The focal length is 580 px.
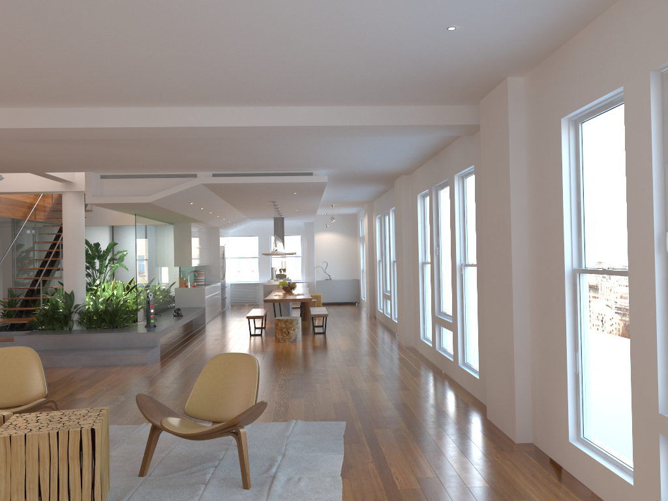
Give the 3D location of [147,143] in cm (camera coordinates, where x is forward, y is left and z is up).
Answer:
(624, 201, 115)

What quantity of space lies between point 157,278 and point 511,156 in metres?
8.66

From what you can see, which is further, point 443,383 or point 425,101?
point 443,383

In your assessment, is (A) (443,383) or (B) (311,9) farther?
(A) (443,383)

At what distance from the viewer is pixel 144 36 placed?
11.4 feet

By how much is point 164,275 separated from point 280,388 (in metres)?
6.47

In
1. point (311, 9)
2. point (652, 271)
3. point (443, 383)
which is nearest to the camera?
point (652, 271)

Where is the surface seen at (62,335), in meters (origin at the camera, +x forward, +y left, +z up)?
(8.58, 4.02, -1.26)

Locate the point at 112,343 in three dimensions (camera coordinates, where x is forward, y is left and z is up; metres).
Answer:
(8.63, 3.30, -1.39)

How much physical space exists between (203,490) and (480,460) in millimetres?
1897

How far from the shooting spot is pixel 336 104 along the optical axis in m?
5.13

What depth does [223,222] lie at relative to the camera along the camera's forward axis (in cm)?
1430

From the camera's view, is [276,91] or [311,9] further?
[276,91]

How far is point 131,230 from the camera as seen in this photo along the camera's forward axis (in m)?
13.6

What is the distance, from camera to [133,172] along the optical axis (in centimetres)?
826

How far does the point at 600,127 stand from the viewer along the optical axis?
140 inches

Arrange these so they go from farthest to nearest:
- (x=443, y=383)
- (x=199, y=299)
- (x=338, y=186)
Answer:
(x=199, y=299) → (x=338, y=186) → (x=443, y=383)

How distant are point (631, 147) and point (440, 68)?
1613 mm

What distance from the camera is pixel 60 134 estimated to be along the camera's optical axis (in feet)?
17.4

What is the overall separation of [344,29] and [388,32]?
274mm

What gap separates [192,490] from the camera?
3625 millimetres

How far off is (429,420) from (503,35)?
319 centimetres

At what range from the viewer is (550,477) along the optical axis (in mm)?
3721
